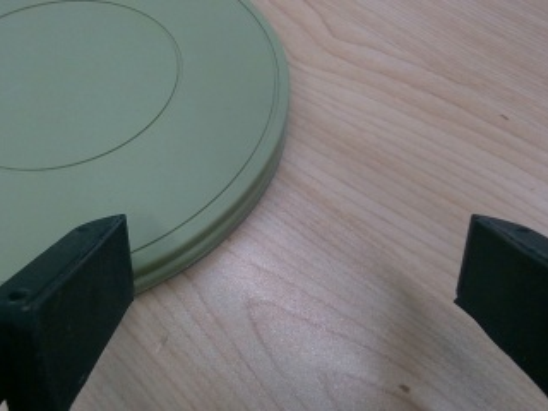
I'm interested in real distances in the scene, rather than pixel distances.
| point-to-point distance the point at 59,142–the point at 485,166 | 15.0 cm |
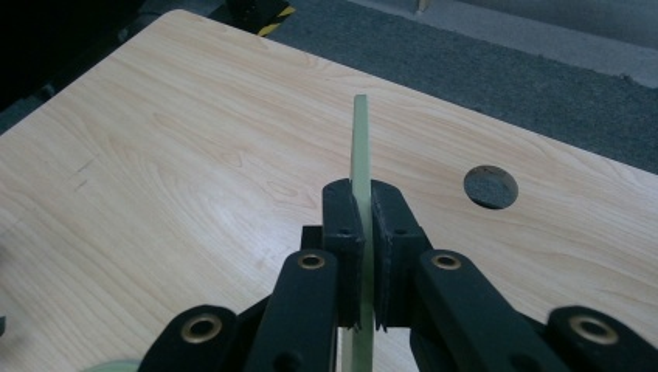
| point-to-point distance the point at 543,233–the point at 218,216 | 30.3 cm |
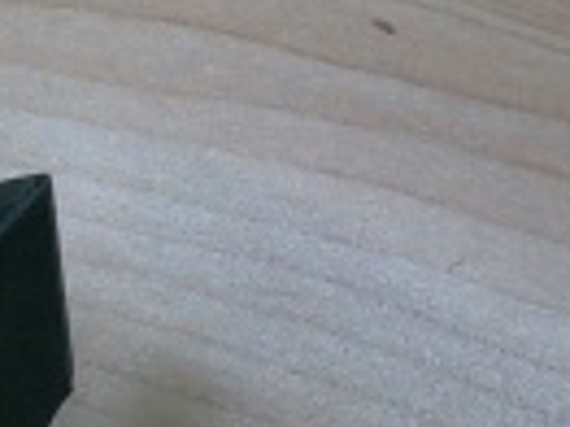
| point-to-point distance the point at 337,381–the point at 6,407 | 3.8 cm |
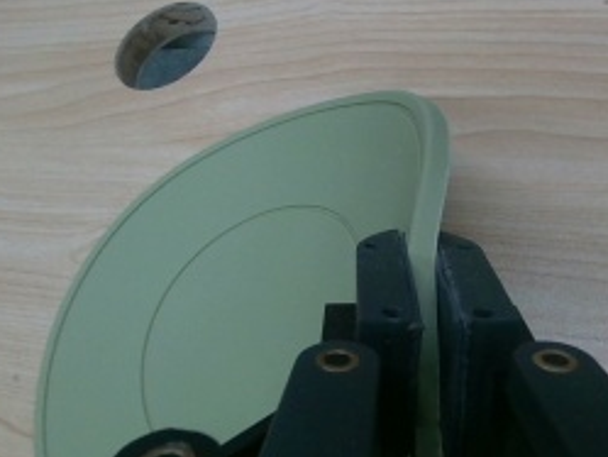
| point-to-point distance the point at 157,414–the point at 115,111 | 13.2 cm |
